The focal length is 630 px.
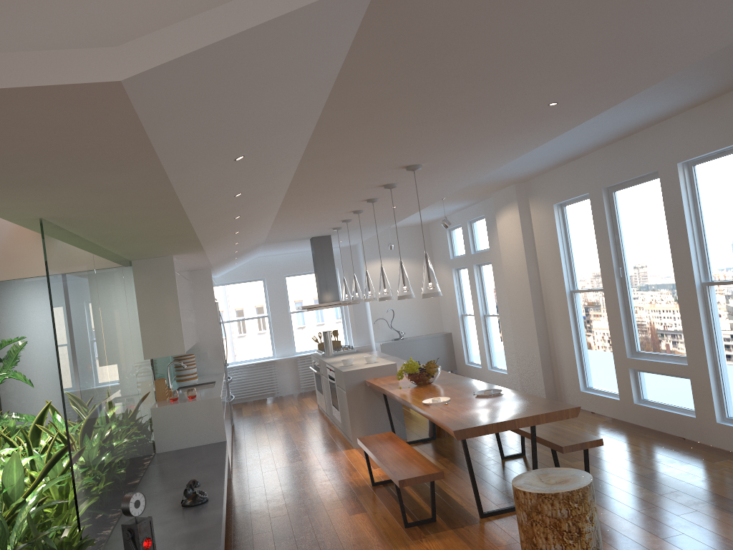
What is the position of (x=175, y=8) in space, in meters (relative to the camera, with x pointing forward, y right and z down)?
(1.81, -0.54, -0.76)

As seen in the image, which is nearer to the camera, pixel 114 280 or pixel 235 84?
pixel 235 84

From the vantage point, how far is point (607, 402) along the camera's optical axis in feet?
21.8

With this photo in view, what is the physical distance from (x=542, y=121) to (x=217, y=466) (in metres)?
3.72

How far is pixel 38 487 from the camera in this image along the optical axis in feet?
13.3

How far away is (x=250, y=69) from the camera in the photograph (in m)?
2.02

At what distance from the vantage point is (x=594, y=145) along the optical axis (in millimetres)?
5957

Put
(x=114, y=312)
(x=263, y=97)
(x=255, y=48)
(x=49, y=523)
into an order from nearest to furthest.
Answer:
(x=255, y=48) → (x=263, y=97) → (x=49, y=523) → (x=114, y=312)

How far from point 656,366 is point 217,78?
5131mm

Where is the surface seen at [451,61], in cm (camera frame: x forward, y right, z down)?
(260, 35, -87)

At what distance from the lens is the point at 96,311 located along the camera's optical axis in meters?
4.38

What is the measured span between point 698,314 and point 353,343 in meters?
7.21

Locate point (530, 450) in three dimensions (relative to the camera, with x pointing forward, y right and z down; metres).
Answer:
(5.80, 1.50, 1.60)

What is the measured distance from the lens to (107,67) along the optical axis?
64.3 inches

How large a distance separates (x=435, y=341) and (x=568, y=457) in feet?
18.7

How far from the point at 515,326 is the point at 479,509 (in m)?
4.24

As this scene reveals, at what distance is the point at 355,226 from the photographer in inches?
333

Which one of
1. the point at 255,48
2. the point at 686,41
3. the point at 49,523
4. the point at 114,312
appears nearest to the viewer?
the point at 255,48

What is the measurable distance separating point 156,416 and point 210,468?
119 centimetres

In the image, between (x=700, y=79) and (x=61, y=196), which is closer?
(x=61, y=196)

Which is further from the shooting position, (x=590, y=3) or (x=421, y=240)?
(x=421, y=240)

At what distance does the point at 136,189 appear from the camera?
2.98 m

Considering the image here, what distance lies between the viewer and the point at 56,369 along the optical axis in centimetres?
664
